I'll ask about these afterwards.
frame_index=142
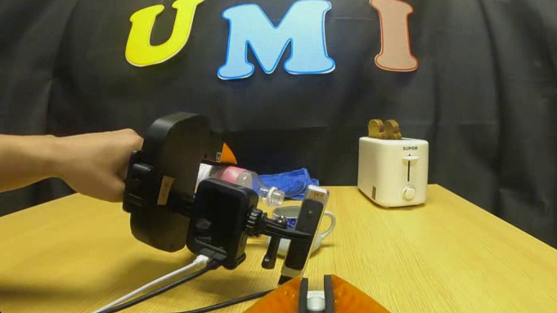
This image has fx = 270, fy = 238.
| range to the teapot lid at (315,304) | 108 millimetres |
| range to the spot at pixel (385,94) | 725 millimetres |
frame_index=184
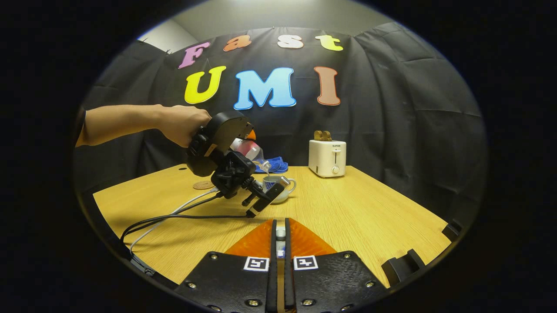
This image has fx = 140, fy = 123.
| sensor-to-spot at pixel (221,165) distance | 215 millimetres |
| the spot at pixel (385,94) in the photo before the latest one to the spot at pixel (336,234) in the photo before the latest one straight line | 526 millimetres |
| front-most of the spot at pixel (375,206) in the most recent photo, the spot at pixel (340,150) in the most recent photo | the spot at pixel (375,206) in the most recent photo |
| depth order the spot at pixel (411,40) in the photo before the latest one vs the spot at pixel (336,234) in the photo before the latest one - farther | the spot at pixel (411,40) in the photo before the latest one |
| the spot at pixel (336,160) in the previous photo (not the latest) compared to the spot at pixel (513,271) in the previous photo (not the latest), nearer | the spot at pixel (513,271) in the previous photo (not the latest) |
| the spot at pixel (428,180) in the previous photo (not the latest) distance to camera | 742 millimetres |
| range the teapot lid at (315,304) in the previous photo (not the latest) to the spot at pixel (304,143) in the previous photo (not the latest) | 670 millimetres |
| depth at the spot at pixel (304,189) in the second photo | 445 millimetres |
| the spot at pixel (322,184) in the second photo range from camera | 478 millimetres |
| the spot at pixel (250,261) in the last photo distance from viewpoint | 63 millimetres |
